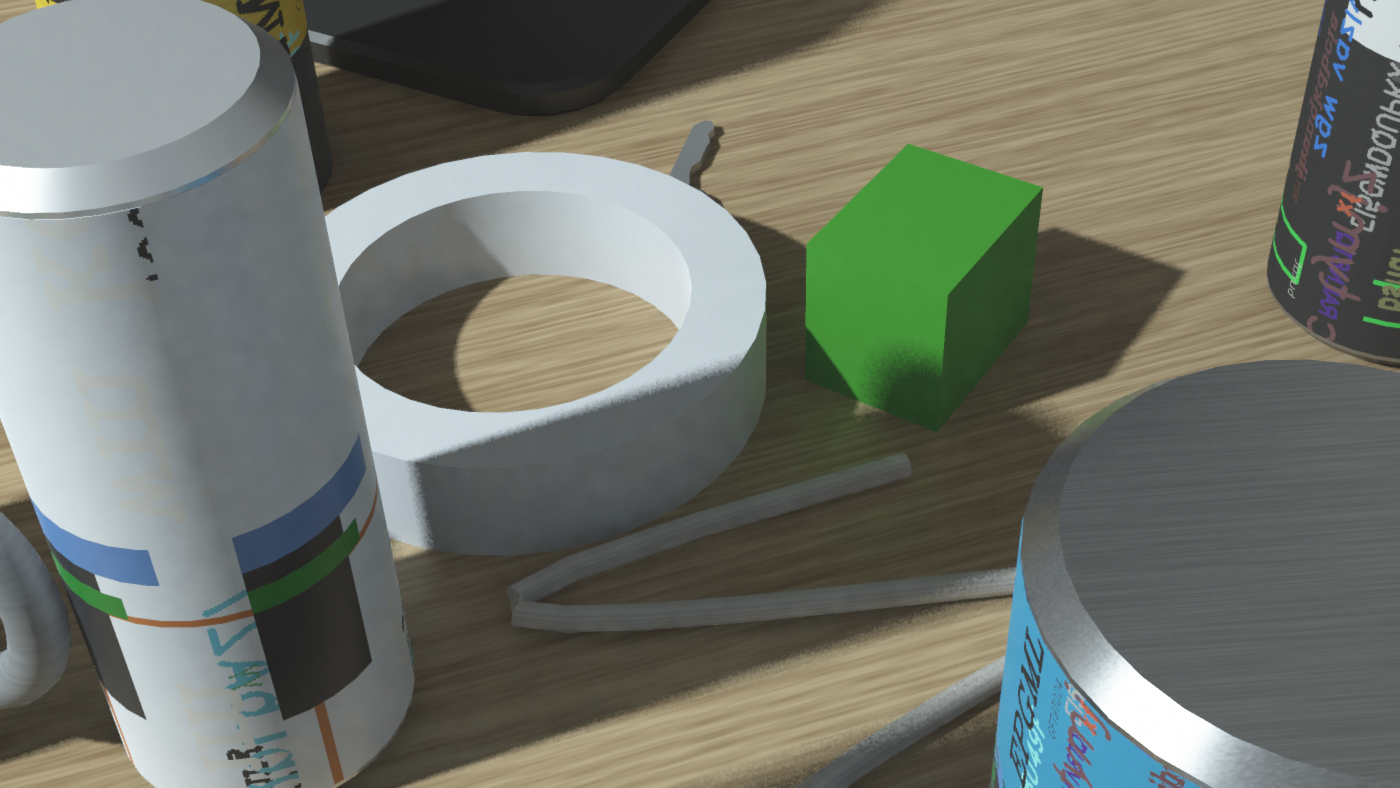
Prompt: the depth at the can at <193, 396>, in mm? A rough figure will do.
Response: From the look of it, the can at <193, 396> is 254 millimeters from the camera.

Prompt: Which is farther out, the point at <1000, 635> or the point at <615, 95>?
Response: For the point at <1000, 635> versus the point at <615, 95>, the deeper object is the point at <615, 95>.

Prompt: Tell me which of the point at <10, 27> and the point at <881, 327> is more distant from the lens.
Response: Comparing how far the point at <10, 27> and the point at <881, 327> are from the camera, the farther is the point at <881, 327>.

